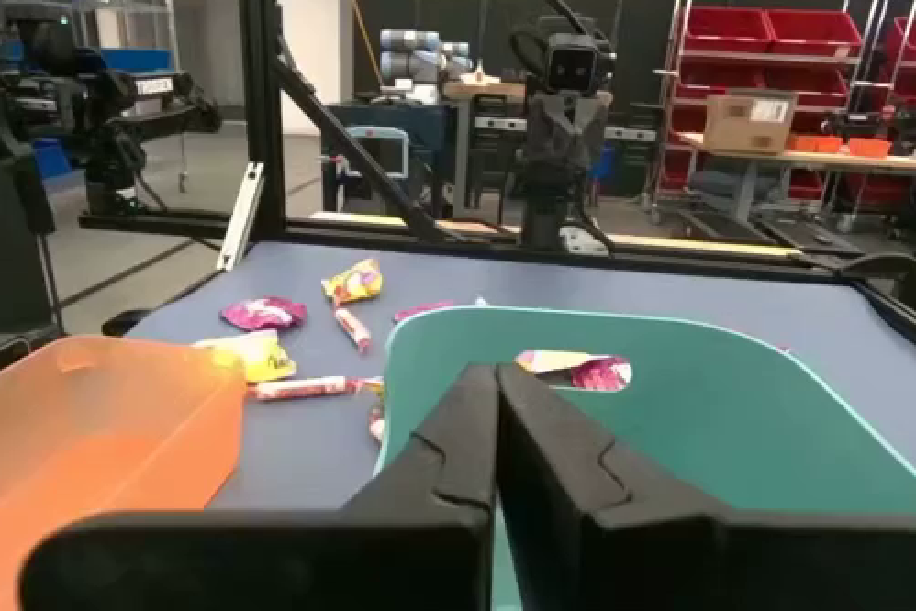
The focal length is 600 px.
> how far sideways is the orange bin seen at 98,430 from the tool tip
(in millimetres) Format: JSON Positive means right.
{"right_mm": -234}
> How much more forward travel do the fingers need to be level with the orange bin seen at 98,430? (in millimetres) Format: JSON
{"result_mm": 225}
